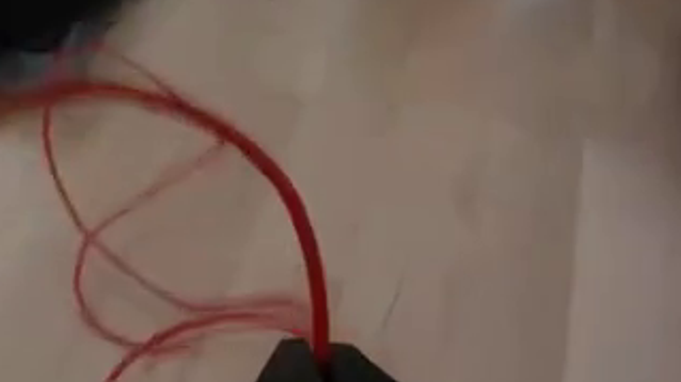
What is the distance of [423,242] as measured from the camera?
0.955 ft

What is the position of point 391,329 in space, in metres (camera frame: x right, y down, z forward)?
(0.019, 0.053, 0.262)

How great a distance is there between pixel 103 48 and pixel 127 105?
45 mm

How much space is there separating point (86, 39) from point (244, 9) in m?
0.089

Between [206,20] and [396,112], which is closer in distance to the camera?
[396,112]

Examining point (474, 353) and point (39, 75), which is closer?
point (474, 353)

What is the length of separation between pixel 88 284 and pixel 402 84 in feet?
0.598

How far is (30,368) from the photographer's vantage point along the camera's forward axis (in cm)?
23.4

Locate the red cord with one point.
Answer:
(214, 146)

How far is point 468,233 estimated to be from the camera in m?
0.296

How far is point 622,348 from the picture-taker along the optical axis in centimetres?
26.8

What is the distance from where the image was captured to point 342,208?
0.979ft

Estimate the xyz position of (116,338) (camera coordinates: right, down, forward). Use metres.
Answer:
(-0.083, 0.054, 0.246)

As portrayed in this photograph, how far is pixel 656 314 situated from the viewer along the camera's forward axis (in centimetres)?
28.0

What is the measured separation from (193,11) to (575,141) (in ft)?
0.676

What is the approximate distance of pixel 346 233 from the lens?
0.289 metres

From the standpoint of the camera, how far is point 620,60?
383 millimetres

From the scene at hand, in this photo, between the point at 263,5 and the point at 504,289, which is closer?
the point at 504,289
